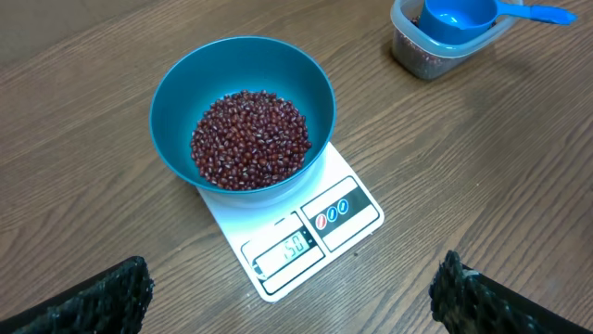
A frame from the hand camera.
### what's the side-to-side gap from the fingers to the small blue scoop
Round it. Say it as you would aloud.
right: nineteen centimetres

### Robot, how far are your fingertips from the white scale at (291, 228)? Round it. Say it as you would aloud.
twenty-two centimetres

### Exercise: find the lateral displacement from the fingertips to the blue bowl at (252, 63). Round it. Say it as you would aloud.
left: five centimetres

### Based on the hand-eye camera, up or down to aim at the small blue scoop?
up

